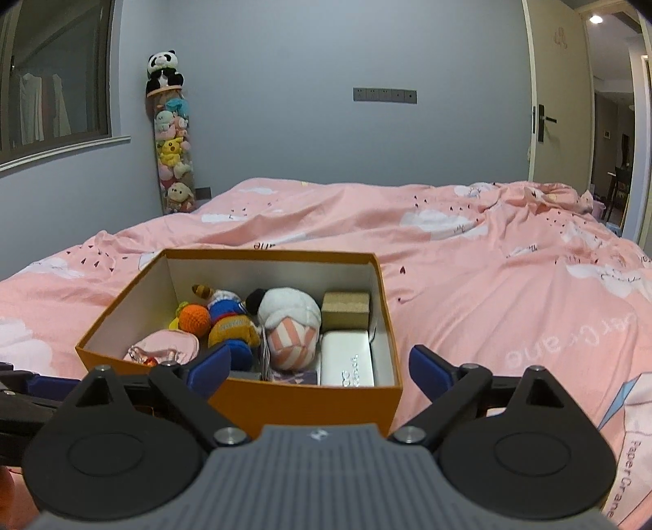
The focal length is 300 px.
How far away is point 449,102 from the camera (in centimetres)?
166.9

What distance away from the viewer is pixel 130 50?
1.319 metres

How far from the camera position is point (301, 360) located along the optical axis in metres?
0.329

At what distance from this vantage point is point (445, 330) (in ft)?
0.997

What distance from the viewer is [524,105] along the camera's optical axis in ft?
4.984

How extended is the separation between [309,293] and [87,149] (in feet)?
5.641

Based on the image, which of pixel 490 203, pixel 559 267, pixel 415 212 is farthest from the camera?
pixel 490 203

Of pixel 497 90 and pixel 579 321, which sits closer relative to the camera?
pixel 579 321

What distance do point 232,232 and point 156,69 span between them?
74.01 inches

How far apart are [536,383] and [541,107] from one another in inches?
85.37

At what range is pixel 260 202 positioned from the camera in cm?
99.4

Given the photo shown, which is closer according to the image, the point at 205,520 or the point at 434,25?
the point at 205,520

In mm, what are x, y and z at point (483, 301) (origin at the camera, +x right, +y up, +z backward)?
(184, -30, -317)

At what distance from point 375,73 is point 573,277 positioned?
194.1cm

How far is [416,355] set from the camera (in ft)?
0.384

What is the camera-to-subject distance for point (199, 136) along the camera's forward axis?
1924 mm

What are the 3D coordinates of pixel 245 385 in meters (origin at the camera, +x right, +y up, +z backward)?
(-0.057, -0.079, -0.205)

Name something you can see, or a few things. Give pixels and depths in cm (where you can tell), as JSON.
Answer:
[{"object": "open door", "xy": [554, 102], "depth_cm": 133.0}, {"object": "panda plush", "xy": [164, 69], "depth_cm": 155.2}, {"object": "window", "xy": [53, 77]}, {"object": "pink duvet", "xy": [468, 261], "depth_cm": 58.1}]
